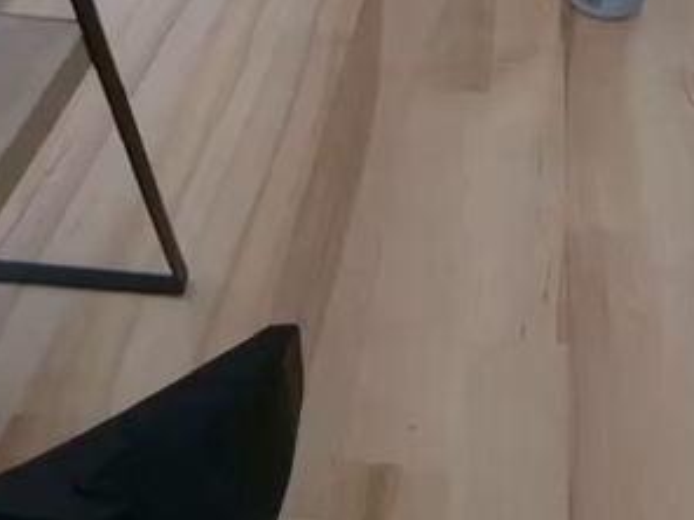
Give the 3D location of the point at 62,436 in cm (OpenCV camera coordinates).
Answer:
(-11.5, 7.2, 33.3)

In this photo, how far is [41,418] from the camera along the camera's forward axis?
1.114ft

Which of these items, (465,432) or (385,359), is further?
(385,359)

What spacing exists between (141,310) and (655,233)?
258 mm

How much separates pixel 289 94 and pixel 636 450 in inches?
11.20

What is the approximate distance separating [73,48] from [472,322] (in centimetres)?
20.0

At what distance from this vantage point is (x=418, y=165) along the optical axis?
0.421 meters

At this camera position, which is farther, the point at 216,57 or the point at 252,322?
the point at 216,57

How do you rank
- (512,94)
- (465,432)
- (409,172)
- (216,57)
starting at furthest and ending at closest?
(216,57) > (512,94) > (409,172) > (465,432)

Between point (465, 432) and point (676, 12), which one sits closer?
point (465, 432)

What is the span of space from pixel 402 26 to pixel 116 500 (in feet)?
1.567

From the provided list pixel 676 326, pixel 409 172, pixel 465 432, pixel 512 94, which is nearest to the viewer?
pixel 465 432

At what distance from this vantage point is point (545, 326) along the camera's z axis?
350mm

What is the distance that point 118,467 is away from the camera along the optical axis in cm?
6.8

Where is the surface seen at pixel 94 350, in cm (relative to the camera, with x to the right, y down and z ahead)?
(-11.0, 4.0, 35.9)

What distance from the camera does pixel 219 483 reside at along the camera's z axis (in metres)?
0.079

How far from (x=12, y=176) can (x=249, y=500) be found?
173 millimetres

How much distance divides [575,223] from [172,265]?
7.91 inches

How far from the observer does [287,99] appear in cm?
46.1

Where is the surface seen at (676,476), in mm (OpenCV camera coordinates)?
(136, 90, 299)

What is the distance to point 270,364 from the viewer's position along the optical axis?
0.092 m

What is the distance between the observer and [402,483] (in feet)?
1.012

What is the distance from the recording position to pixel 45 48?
254 mm
